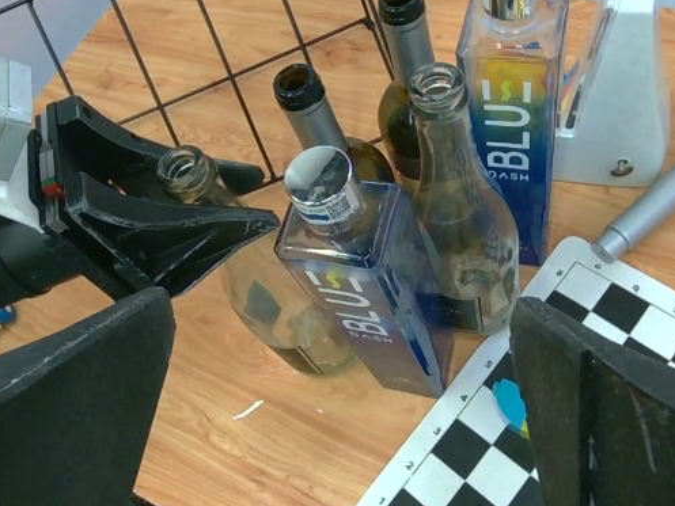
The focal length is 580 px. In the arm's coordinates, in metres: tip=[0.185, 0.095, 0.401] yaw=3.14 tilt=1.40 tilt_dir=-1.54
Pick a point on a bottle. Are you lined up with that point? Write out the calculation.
Bottle: pixel (349, 242)
Where the gripper would land if it went straight down: (460, 483)
Gap right in the picture ≈ -0.026 m
Gap up in the picture ≈ 0.084 m
Picture right, in the arm's axes = (cos(yaw), sin(yaw)) = (cos(3.14), sin(3.14)) = (-1.000, 0.002)
Picture up, in the arm's axes = (-sin(yaw), cos(yaw)) = (-0.002, -1.000)
Move = gap right · picture right + gap up · picture up = -0.026 · (-1.000, 0.002) + 0.084 · (-0.002, -1.000) = (0.026, -0.084) m
Target = tip + move = (0.185, 0.095) + (0.026, -0.084) = (0.211, 0.011) m
Distance to move = √(0.026² + (-0.084)²) = 0.088 m
Lined up (within 0.02 m)? 0.088 ≥ 0.02, so no
